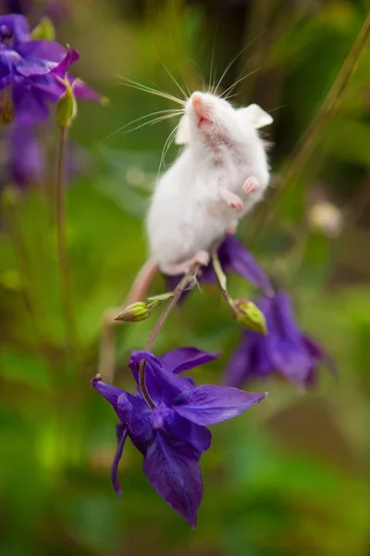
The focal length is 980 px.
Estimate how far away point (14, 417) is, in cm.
42.9
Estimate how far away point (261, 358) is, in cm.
33.9
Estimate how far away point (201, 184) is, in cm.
29.4
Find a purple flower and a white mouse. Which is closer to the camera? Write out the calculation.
Purple flower: pixel (173, 423), depth ≈ 26.3 cm
White mouse: pixel (207, 181), depth ≈ 29.4 cm
Comparison: 26.3 < 29.4
Closer to the camera: purple flower
